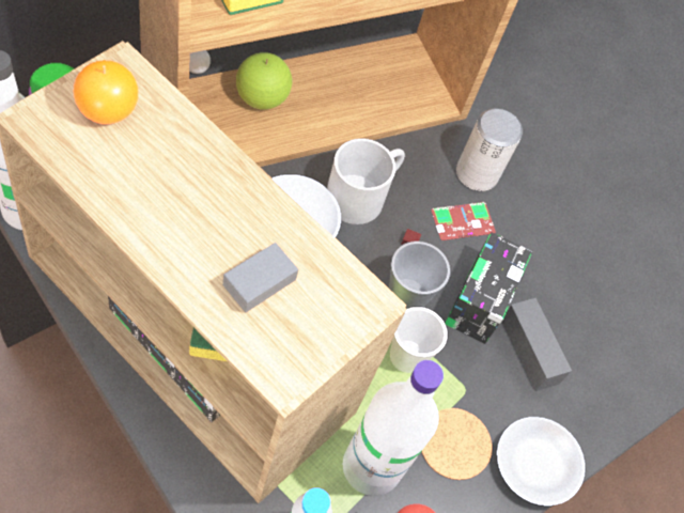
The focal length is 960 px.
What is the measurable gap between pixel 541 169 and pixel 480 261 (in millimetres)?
270

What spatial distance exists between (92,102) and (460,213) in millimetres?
616

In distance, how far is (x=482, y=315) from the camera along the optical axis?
126.0 cm

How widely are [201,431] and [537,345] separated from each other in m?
0.452

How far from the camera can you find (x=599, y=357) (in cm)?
133.2

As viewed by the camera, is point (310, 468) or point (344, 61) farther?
point (344, 61)

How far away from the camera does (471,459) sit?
1.225 meters

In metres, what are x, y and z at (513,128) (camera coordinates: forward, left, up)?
(1.351, -0.241, 0.180)

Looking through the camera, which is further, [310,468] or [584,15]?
[584,15]

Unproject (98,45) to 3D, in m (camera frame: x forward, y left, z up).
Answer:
(1.464, 0.372, 0.323)

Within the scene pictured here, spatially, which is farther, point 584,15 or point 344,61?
point 584,15

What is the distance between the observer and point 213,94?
143.4 cm

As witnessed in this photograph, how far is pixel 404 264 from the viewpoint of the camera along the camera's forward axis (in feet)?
4.298

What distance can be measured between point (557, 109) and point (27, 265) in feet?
2.786

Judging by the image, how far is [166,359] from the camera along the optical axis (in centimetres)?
117.7

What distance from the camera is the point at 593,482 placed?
2.124 metres

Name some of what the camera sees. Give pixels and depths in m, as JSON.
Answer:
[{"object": "cup", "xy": [417, 338], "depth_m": 1.283}, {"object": "bowl", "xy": [541, 461], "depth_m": 1.239}, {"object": "box", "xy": [260, 277], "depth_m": 0.940}, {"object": "ball", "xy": [199, 61], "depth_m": 1.435}]

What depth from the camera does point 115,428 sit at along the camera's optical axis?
2015 mm
